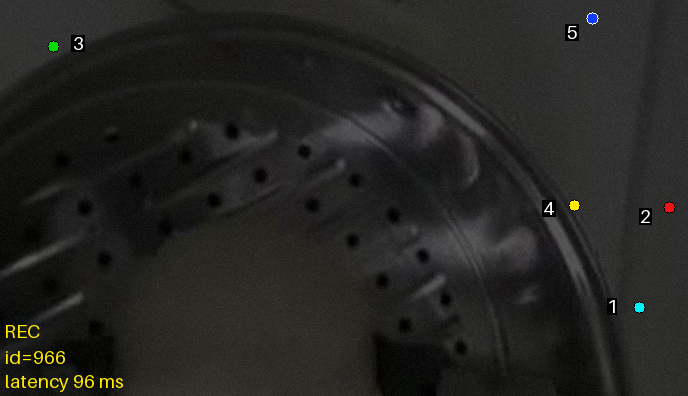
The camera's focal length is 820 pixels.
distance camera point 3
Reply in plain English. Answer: The camera is 18.0 inches from point 3.
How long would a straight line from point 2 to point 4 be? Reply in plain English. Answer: Around 2.4 inches.
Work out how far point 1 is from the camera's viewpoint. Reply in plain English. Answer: The depth is 23.5 inches.
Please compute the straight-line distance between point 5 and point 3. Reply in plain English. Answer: Close to 15.4 inches.
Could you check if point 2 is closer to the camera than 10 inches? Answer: No
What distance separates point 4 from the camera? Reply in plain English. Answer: That's 23.7 inches.
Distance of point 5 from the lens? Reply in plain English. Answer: 24.8 inches from the camera.
